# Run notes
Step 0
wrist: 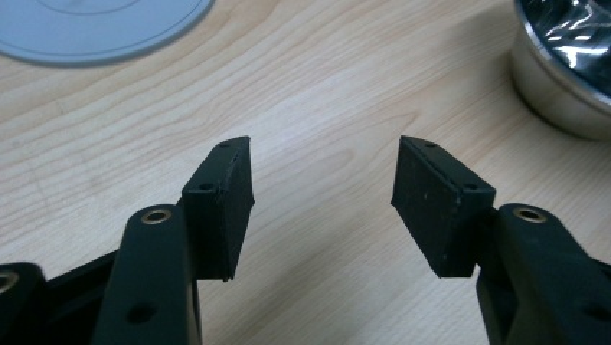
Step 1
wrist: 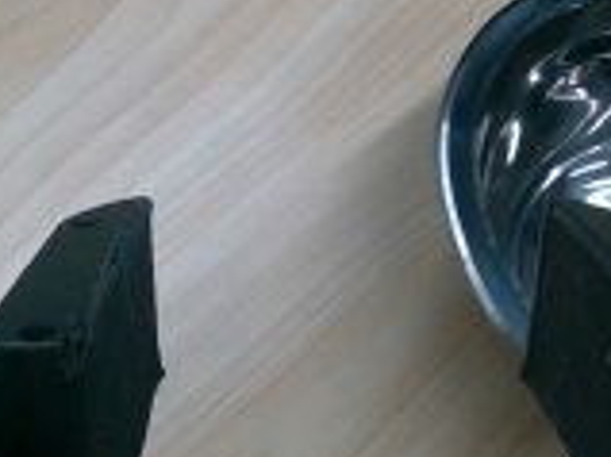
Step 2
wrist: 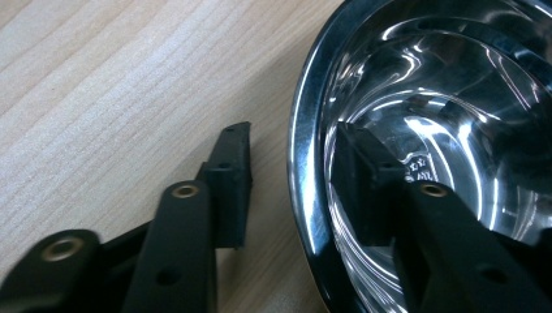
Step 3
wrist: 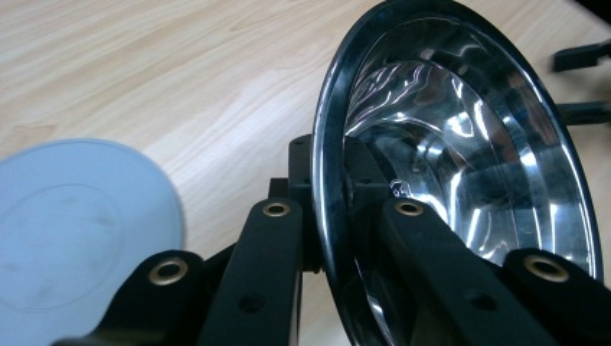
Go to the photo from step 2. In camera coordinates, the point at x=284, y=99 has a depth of 0.121 metres.
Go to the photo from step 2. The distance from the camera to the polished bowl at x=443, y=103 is 0.115 metres.
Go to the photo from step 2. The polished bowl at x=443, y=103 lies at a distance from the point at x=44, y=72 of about 0.154 metres.
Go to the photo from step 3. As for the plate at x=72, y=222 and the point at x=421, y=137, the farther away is the plate at x=72, y=222.
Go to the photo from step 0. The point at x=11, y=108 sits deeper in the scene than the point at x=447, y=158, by 0.073 metres.
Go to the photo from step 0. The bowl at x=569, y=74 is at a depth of 0.150 metres.
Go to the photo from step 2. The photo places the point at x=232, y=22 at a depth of 0.123 metres.
